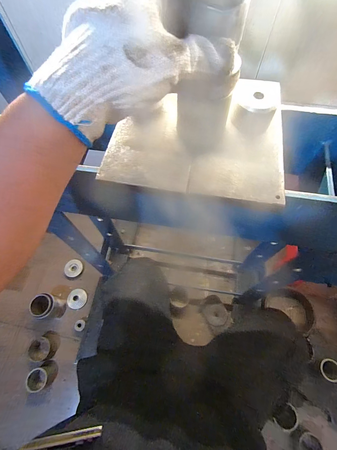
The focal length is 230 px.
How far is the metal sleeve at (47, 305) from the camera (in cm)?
82.5
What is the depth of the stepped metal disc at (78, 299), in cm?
89.4
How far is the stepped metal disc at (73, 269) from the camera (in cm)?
94.0
